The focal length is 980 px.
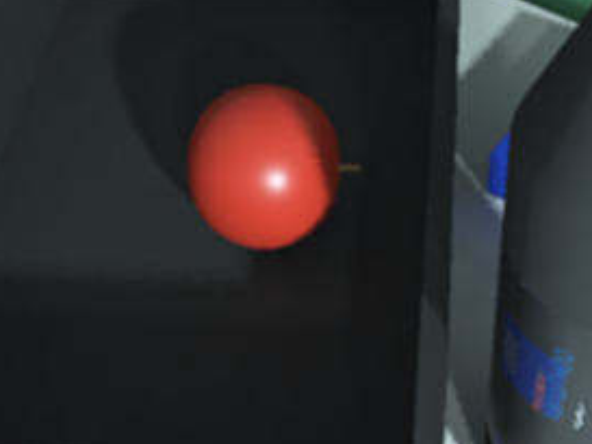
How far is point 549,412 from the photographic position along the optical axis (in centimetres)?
30.4

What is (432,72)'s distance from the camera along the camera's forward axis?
556 millimetres

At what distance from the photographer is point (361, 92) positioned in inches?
21.76

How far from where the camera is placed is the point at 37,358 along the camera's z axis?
1.505 feet

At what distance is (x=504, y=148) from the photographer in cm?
47.6

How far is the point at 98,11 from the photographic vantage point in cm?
62.9

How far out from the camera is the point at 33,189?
1.746 ft

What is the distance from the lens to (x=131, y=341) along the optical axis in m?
0.459
